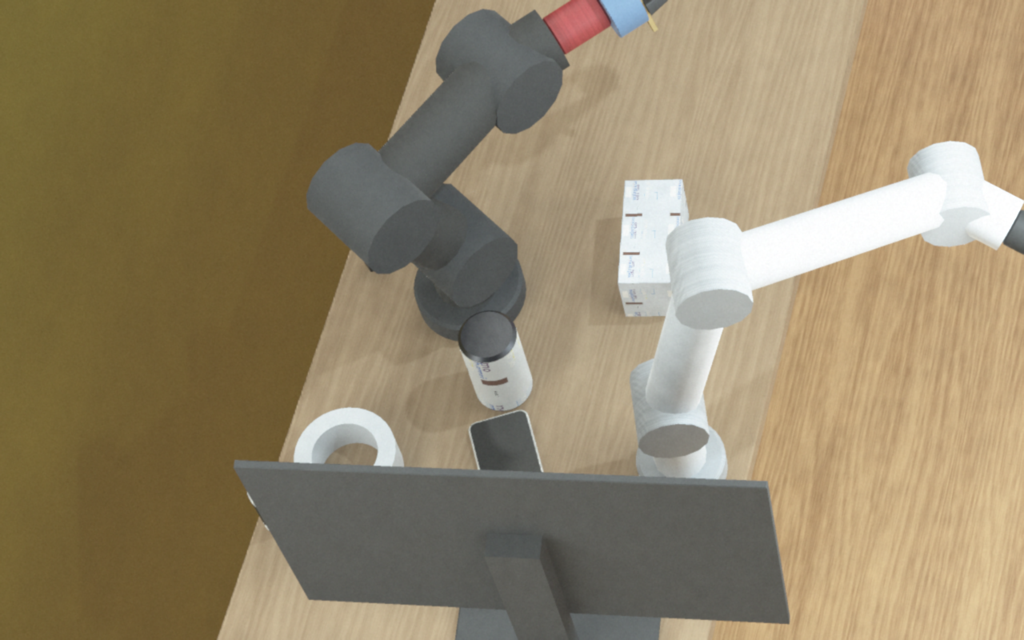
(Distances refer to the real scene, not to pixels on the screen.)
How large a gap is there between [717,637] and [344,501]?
1.34 meters

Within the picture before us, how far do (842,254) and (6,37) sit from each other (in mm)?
957

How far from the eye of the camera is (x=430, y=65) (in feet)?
10.20

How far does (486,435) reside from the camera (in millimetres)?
2825

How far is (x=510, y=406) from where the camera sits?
2.83m

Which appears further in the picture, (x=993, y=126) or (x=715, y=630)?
(x=993, y=126)

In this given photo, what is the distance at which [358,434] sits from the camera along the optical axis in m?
2.83

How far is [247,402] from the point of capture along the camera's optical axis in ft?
11.90

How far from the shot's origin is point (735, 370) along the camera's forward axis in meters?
2.83

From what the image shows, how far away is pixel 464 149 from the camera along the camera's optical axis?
8.912 ft

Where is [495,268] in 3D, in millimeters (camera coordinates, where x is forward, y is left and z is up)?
(2818, 18, 58)

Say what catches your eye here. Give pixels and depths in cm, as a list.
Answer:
- can (495, 360): 274.4 cm

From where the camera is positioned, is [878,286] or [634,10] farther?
[878,286]

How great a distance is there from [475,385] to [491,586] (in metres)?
0.31

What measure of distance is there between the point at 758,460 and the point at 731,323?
1389mm

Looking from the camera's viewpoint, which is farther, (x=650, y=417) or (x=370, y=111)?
(x=370, y=111)

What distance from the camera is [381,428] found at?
2.81m

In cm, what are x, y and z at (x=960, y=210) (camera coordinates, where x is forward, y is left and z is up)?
(256.1, -45.8, 11.2)
